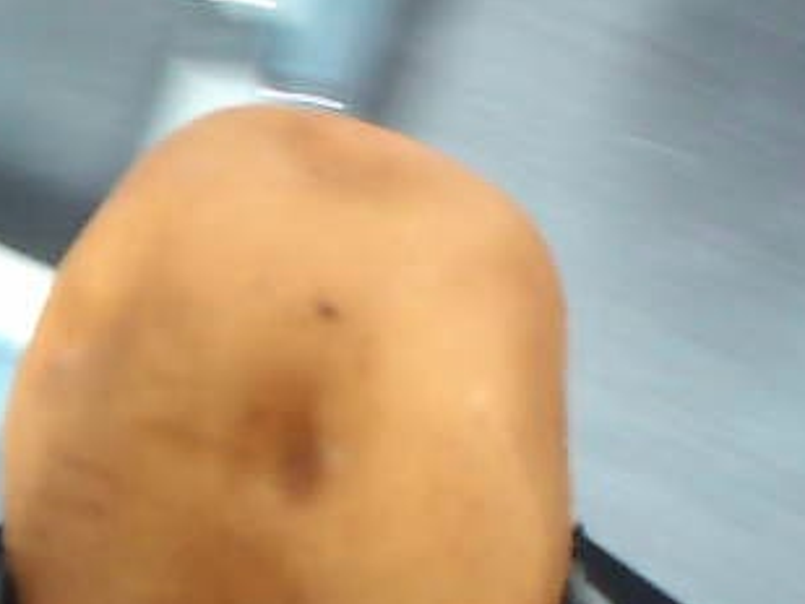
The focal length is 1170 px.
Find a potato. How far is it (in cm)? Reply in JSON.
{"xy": [290, 485], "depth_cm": 10.1}
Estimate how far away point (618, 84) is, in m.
0.288
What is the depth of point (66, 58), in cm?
32.7
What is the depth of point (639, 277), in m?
0.288
